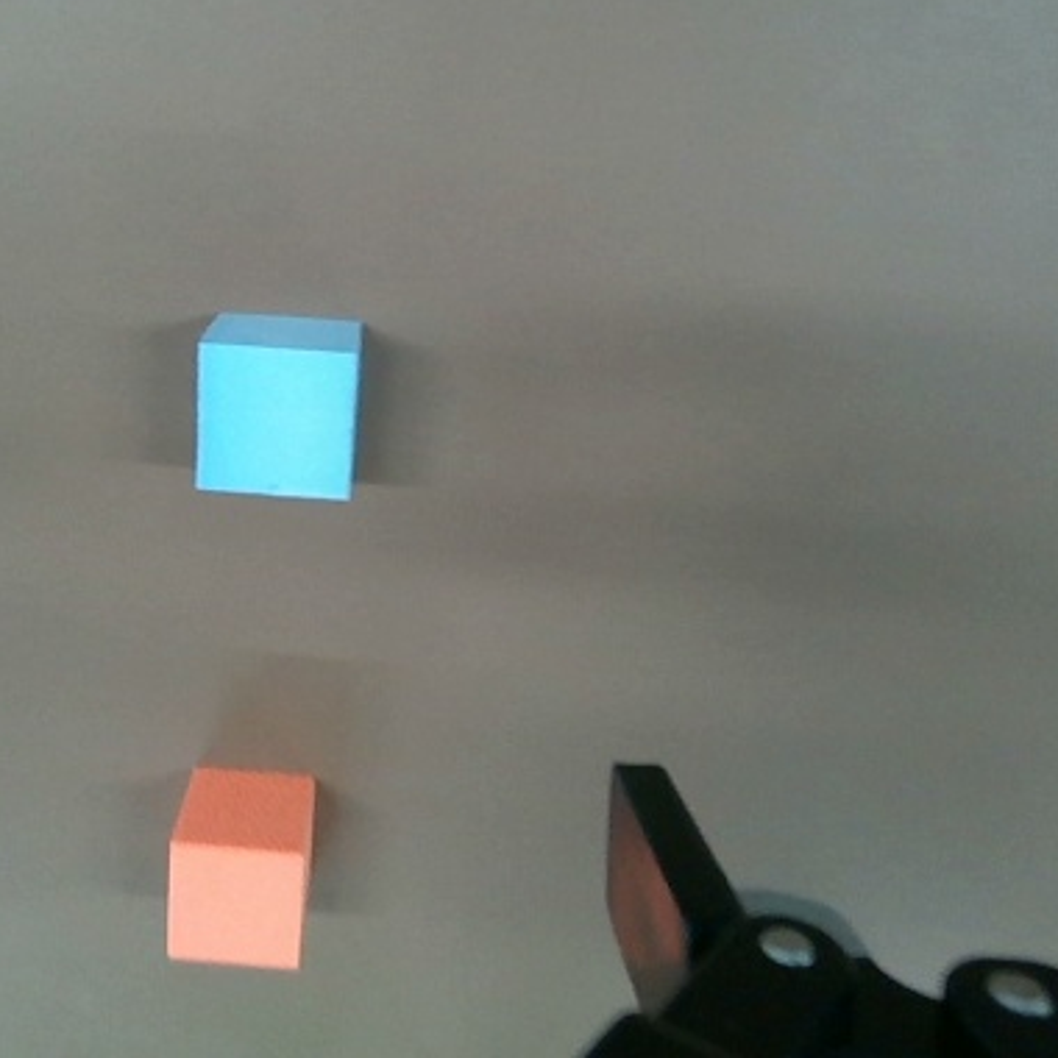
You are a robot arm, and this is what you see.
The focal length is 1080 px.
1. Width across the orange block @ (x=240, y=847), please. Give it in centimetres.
6.2cm.
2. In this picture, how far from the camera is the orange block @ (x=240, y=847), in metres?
0.481m.
